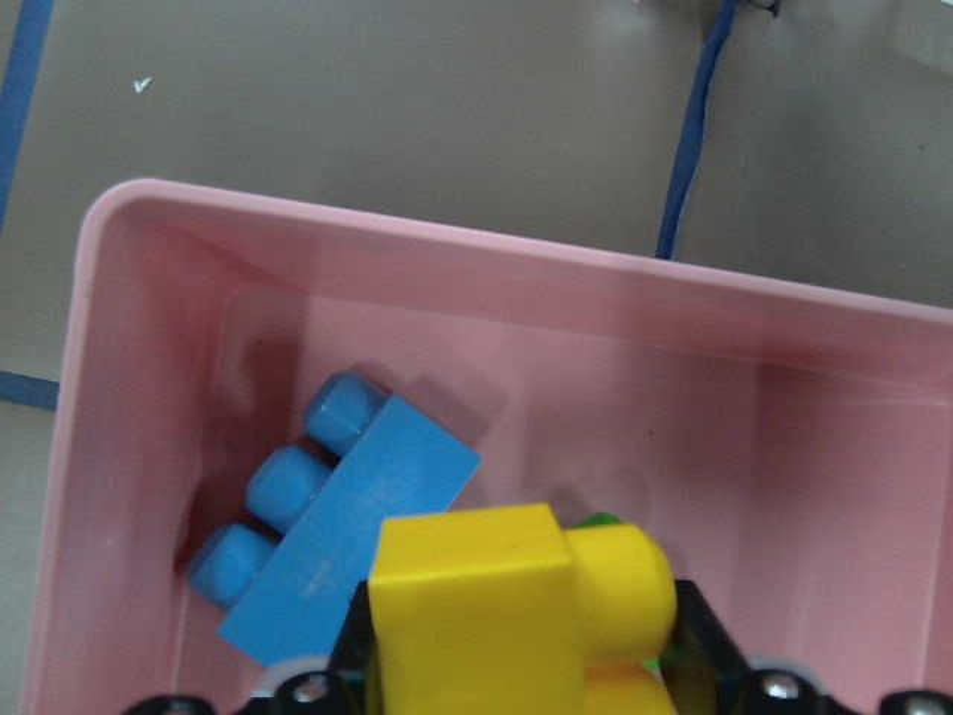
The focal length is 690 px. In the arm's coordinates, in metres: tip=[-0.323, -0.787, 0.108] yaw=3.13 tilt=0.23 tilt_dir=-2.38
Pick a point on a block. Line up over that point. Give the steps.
Block: at (402, 465)
Spot straight below the gripper: (534, 608)
Offset right in the picture ~ -0.026 m
Offset up in the picture ~ 0.027 m
Picture right, in the arm's axes = (cos(yaw), sin(yaw)) = (cos(3.13), sin(3.13)) = (-1.000, 0.012)
Picture up, in the arm's axes = (-sin(yaw), cos(yaw)) = (-0.012, -1.000)
Move = offset right * picture right + offset up * picture up = -0.026 * (-1.000, 0.012) + 0.027 * (-0.012, -1.000) = (0.026, -0.027) m
New position = tip + move = (-0.323, -0.787) + (0.026, -0.027) = (-0.297, -0.814) m
Distance to move = sqrt(0.026**2 + (-0.027)**2) = 0.037 m
Lined up already (within 0.02 m)? 0.037 >= 0.02, so no
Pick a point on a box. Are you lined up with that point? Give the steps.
Box: at (763, 420)
Spot straight below the gripper: (534, 608)
Offset right in the picture ~ 0.122 m
Offset up in the picture ~ 0.036 m
Picture right, in the arm's axes = (cos(yaw), sin(yaw)) = (cos(3.13), sin(3.13)) = (-1.000, 0.012)
Picture up, in the arm's axes = (-sin(yaw), cos(yaw)) = (-0.012, -1.000)
Move = offset right * picture right + offset up * picture up = 0.122 * (-1.000, 0.012) + 0.036 * (-0.012, -1.000) = (-0.122, -0.035) m
New position = tip + move = (-0.323, -0.787) + (-0.122, -0.035) = (-0.445, -0.822) m
Distance to move = sqrt((-0.122)**2 + (-0.035)**2) = 0.127 m
Lined up (within 0.02 m)? 0.127 >= 0.02, so no
